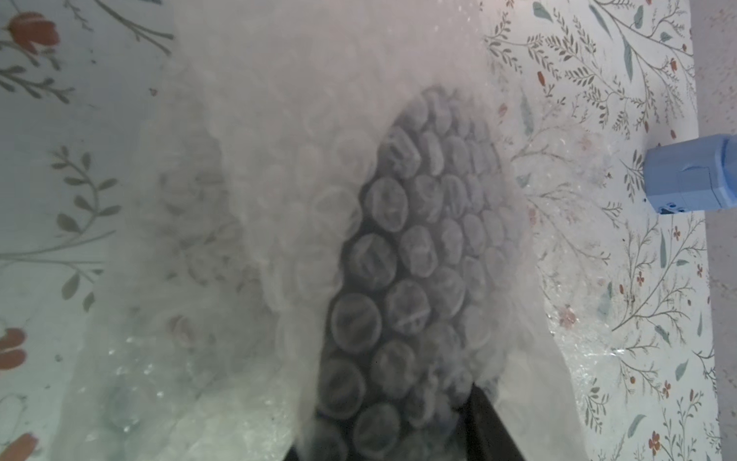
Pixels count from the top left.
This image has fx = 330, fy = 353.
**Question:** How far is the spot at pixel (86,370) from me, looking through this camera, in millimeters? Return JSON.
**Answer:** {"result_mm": 122}

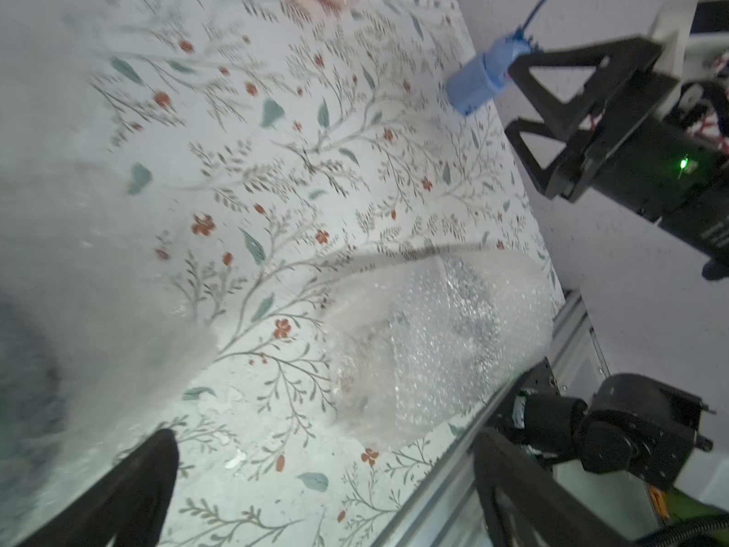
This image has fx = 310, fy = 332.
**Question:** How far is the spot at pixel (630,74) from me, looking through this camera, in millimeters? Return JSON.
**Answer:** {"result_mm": 222}

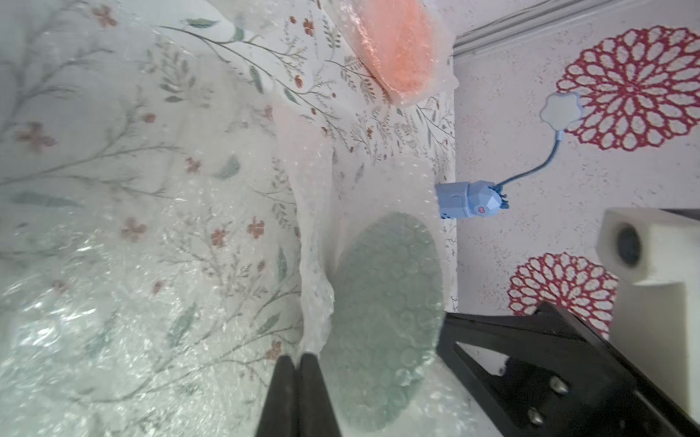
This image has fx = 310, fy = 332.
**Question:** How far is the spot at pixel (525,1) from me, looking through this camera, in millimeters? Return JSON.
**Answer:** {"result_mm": 620}

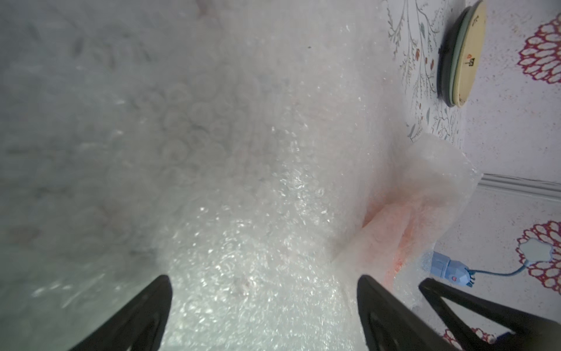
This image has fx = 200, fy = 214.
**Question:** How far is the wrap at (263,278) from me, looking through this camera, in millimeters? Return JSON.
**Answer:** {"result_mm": 149}

